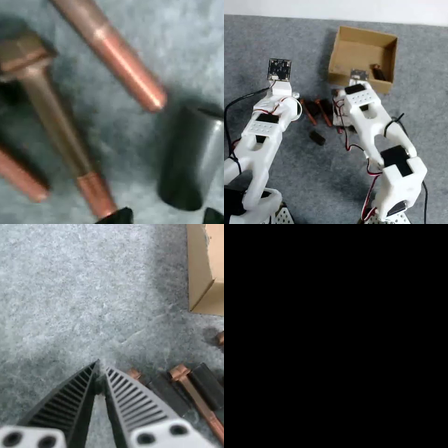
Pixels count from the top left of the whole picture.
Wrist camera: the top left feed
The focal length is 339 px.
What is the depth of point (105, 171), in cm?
12.3
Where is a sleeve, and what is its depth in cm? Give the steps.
Pixel: (194, 157)
Edges: (170, 205), (214, 104)
Size in the image = √((214 - 170)² + (205 - 104)²) = 110 px
True size ≈ 3.7 cm
Distance = focal length × true size / size in the image = 339 × 3.7 / 110 = 11.4 cm
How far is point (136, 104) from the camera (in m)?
0.112
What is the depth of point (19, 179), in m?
0.118
